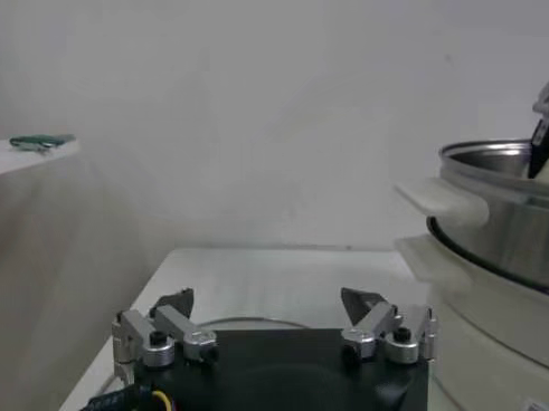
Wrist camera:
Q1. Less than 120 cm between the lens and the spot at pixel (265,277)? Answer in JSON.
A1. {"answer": true}

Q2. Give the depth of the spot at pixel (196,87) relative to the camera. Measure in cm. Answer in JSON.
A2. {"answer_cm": 61.5}

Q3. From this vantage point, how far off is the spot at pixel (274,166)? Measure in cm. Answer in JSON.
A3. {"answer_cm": 64.7}

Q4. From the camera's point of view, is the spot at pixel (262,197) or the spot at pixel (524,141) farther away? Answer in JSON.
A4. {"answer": "spot at pixel (262,197)"}

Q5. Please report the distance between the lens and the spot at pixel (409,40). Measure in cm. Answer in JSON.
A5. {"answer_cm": 58.2}

